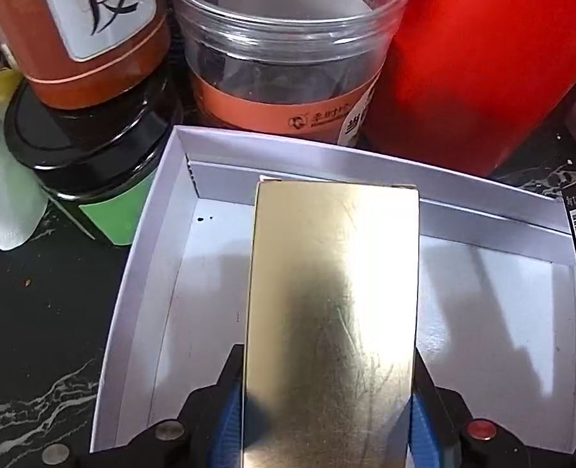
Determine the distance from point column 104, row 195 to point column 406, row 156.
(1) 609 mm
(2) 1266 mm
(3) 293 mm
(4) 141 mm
4
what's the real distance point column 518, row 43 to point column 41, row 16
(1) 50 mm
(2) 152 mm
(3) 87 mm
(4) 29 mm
2
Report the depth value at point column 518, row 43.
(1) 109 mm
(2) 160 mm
1
